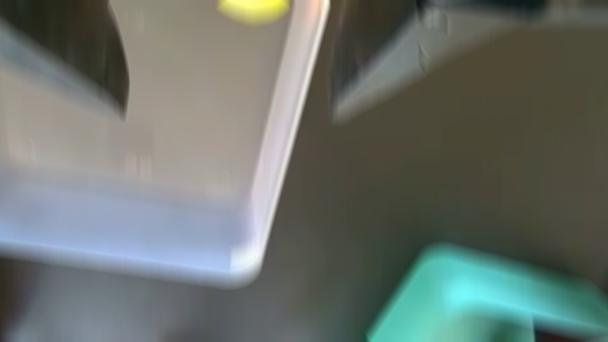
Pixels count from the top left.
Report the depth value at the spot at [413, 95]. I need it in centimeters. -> 27.1
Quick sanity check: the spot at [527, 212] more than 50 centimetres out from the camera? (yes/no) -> No
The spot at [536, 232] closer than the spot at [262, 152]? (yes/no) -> No
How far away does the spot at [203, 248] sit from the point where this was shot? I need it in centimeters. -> 25.9
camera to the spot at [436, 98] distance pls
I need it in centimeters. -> 27.4
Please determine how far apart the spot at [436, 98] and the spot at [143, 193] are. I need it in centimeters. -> 20.7
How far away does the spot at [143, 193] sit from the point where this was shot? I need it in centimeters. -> 28.5
